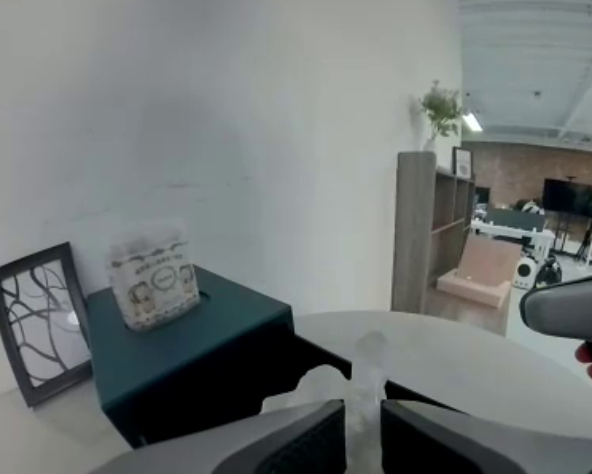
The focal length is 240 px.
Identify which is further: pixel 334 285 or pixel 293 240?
pixel 334 285

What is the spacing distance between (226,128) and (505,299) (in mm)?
1187

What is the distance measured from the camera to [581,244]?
7.369 feet

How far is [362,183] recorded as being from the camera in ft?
2.07

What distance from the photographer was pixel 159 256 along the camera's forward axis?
191mm

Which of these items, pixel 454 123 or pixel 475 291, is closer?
pixel 454 123

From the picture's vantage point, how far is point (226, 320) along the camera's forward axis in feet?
0.60

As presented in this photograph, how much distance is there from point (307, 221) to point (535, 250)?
123.93 inches

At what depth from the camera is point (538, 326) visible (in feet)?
0.23

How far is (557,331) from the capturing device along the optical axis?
0.06 metres

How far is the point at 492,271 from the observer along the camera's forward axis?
92.9 centimetres

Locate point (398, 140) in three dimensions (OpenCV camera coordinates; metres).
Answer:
(0.318, -0.330, 0.736)

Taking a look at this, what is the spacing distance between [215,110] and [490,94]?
12.362ft

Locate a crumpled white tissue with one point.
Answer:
[365, 439]

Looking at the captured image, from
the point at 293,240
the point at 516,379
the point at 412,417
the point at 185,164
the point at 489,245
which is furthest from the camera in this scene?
the point at 489,245

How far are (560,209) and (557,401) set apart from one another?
4755 mm

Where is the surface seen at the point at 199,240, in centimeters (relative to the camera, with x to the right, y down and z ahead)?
(-14.6, 0.3, 37.5)

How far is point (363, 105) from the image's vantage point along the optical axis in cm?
59.4
